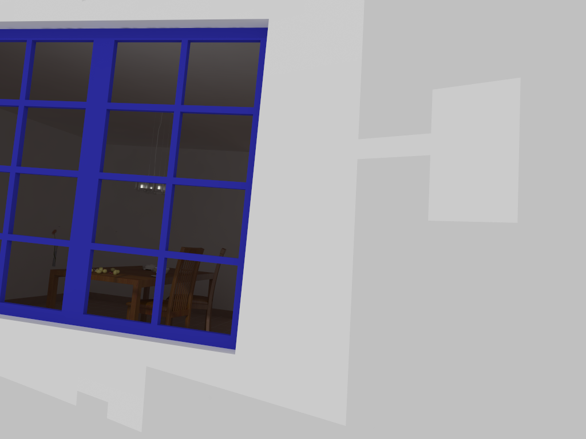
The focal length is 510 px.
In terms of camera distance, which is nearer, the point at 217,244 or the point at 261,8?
the point at 261,8

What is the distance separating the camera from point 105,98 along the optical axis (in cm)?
243

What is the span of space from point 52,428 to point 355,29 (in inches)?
86.1

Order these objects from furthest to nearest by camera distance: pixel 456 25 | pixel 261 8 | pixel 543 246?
1. pixel 261 8
2. pixel 456 25
3. pixel 543 246

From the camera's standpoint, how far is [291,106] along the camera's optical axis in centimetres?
213

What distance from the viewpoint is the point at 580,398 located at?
1806 mm

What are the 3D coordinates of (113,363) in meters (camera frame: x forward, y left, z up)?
(2.23, 0.79, -0.64)

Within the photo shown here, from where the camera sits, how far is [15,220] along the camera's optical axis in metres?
6.64

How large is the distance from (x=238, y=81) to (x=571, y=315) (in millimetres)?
3203

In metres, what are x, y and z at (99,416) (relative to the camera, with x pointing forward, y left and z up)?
(2.23, 0.85, -0.87)

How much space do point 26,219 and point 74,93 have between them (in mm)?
2509

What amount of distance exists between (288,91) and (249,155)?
0.33m

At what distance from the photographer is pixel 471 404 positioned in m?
1.89

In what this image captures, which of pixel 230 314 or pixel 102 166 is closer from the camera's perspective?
pixel 102 166

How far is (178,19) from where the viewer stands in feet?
7.46

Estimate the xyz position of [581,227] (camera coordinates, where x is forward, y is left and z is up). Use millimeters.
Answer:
(1842, -1048, -30)

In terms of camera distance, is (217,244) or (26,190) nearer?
(26,190)

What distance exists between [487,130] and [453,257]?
50 cm

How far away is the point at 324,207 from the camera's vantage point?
2.06m

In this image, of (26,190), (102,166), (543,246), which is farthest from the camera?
(26,190)

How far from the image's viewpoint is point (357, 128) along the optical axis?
2.06m

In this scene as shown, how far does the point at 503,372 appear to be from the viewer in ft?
6.14

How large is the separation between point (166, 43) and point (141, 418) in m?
2.51
